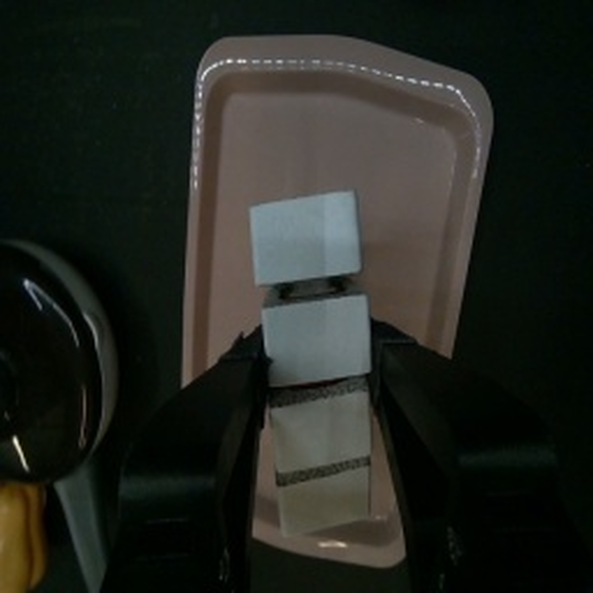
**Question:** Find the plate. Give the pixel, then the depth in meters.
**Answer:** (429, 209), 0.197m

